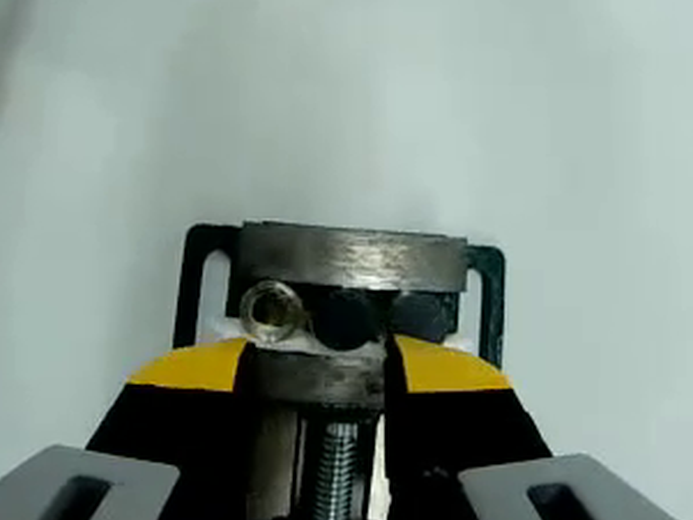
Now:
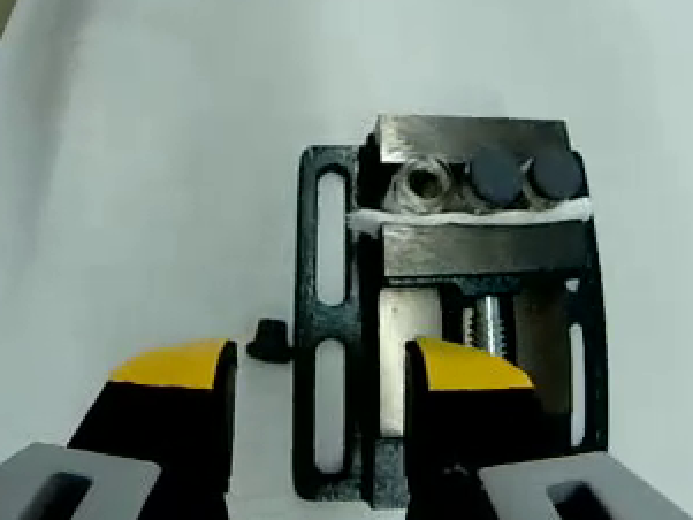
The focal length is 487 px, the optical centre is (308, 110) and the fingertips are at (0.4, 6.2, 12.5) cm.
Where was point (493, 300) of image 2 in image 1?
[350, 426]
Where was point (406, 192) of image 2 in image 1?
[251, 318]
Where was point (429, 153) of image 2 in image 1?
[287, 274]
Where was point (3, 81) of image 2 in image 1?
out of view
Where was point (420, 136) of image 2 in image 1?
[287, 251]
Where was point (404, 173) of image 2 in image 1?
[252, 297]
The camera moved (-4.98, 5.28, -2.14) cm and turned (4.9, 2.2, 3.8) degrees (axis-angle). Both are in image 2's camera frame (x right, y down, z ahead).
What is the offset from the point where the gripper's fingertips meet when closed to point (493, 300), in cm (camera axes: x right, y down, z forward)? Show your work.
Same point in image 1: (350, 426)
Lens distortion: too large to triangulate
Estimated depth ≈ 15.6 cm
Right of the camera ≈ 6.6 cm
Down from the camera ≈ 6.8 cm
Offset = (right, down, depth) - fingertips = (6.6, 6.8, 15.6) - (0.4, 6.2, 12.5) = (6.2, 0.6, 3.1) cm
Between the fingers? no
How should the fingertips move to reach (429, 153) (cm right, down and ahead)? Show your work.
Same point in image 1: (287, 274)
Lens distortion: small
Without the rotation = (287, 274) rotated by (-4.9, -2.2, -3.8) degrees = (280, 324)
Disparity in y = 324 - 153 = 171 px
Pixels from centre = 324 - 110 = 214 px
Depth = (focal length × move down - pixels from centre × move ahead) / disparity = (487 × 5.28 - 214 × (-2.14)) / 171 = (2571.36 - (-457.96)) / 171 = 3029.32 / 171 = 17.7 cm
Right of the camera = (x - centre x) × depth / focal length = (429 - 308) × 17.7 / 487 = 4.4 cm
Down from the camera = (y - centre y) × depth / focal length = (153 - 110) × 17.7 / 487 = 1.6 cm
Offset = (right, down, depth) - fingertips = (4.4, 1.6, 17.7) - (0.4, 6.2, 12.5) = (4.0, -4.6, 5.2) cm
Between the fingers? no
